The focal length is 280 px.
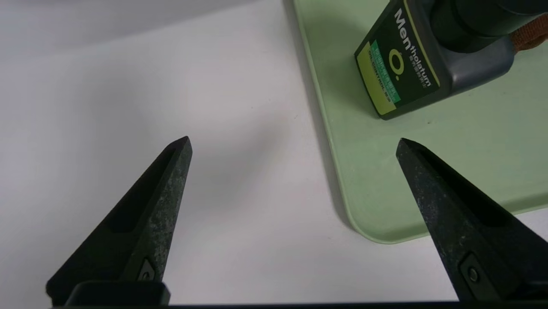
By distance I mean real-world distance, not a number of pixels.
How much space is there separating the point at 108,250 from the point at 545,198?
1.011 feet

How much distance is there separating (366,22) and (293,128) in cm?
11.0

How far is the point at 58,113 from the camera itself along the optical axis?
0.243m

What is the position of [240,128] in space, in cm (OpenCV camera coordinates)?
(-2.8, -2.4, 23.7)

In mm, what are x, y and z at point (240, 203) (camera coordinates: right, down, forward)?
(-28, 40, 235)

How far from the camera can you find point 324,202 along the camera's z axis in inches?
9.18

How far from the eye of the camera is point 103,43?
0.244 m

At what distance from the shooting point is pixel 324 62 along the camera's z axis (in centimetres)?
23.5

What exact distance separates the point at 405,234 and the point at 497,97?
0.139m

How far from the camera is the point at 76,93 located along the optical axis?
0.798 ft

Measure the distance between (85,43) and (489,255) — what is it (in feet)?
1.021

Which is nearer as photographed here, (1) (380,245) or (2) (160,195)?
(2) (160,195)

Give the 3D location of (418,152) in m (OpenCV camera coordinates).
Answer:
(0.058, -0.002, 0.110)

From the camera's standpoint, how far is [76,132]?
24.2 centimetres

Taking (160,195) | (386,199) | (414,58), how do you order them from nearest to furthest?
(160,195), (414,58), (386,199)

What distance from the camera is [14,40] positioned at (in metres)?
0.247

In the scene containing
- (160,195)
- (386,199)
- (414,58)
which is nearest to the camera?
(160,195)

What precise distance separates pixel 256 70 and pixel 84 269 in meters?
0.204

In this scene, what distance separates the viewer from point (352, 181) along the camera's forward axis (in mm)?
231

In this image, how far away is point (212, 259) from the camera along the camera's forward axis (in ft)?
0.768

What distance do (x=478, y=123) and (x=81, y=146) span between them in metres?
0.342

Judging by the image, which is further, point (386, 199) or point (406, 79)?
point (386, 199)

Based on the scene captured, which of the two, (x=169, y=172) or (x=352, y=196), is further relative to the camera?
(x=352, y=196)
